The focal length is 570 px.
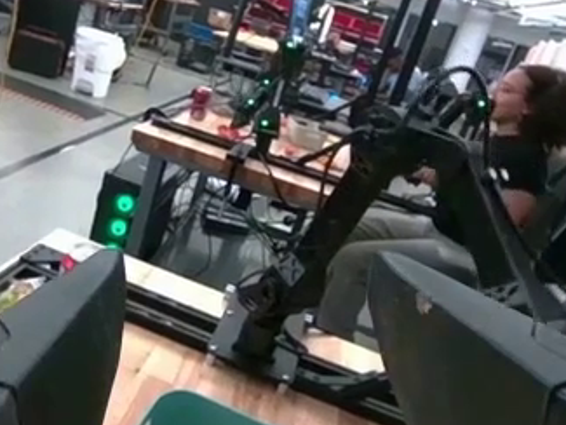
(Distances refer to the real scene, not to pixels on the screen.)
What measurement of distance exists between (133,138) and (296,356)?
4.019ft

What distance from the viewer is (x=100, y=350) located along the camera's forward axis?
8.5 cm

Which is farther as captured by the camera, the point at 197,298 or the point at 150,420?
the point at 197,298

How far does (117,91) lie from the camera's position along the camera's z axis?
220.57 inches

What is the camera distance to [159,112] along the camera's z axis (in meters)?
2.068

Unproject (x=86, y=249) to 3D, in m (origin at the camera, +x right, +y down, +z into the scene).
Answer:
(-0.335, 0.064, 0.927)

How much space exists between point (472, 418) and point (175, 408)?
57.5 cm

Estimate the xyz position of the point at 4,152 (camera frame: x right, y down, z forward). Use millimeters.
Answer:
(-1830, -391, 3476)

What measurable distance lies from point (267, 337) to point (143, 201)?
1.395m

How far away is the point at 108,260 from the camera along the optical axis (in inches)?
3.69

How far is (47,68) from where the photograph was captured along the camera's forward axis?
17.327ft

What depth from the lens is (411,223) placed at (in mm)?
1980

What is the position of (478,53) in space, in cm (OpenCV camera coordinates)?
(173.5, -144.6, 530.4)

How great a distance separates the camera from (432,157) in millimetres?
625

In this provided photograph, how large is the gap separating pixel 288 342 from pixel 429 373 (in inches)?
31.06

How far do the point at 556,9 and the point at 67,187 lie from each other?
437.5 cm

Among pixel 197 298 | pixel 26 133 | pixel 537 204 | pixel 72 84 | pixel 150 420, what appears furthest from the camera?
pixel 72 84

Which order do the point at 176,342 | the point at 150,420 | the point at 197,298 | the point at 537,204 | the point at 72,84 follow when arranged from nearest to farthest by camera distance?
the point at 150,420 < the point at 176,342 < the point at 197,298 < the point at 537,204 < the point at 72,84

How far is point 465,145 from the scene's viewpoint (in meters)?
0.611

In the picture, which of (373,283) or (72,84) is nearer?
(373,283)

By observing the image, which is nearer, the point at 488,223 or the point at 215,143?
the point at 488,223

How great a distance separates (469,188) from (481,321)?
55.0 cm

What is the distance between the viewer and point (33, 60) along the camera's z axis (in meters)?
5.254
